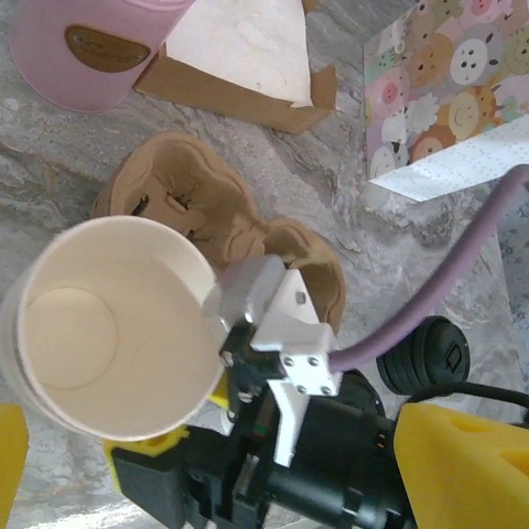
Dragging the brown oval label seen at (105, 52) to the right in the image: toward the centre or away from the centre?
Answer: toward the centre
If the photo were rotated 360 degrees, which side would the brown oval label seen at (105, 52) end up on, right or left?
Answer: left
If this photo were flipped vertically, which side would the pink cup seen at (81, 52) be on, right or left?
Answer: left
